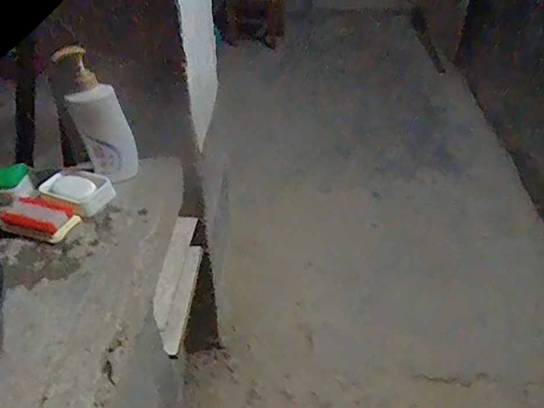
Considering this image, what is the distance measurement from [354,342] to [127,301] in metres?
0.96

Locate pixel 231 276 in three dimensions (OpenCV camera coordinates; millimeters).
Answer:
(-135, 243, 1502)

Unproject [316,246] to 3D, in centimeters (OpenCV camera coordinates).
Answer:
(16.1, 15.3, 163.1)

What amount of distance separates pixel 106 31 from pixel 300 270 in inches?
41.84

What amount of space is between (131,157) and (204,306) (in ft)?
1.99

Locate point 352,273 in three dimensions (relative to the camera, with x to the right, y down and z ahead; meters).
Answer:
(0.277, 0.239, 1.550)

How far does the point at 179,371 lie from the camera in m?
1.32

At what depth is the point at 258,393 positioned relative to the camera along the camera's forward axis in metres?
1.28

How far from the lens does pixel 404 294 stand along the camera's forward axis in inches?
55.99

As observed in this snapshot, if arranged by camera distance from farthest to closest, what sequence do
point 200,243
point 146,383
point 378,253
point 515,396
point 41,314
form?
point 378,253 → point 515,396 → point 200,243 → point 146,383 → point 41,314

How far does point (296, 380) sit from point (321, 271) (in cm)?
41.2

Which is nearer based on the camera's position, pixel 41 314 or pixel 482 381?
pixel 41 314

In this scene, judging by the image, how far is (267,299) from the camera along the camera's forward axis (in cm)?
150.8

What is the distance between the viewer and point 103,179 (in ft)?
2.75

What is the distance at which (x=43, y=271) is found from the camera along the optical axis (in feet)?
2.33

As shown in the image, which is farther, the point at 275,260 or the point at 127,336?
the point at 275,260

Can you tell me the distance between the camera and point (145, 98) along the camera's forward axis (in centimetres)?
86.5

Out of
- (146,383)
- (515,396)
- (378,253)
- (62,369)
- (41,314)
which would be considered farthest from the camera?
(378,253)

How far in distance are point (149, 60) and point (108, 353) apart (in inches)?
20.06

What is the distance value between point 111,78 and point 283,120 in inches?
28.07

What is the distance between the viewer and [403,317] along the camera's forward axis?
4.640 feet

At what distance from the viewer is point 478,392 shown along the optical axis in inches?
50.14

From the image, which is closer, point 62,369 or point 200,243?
point 62,369
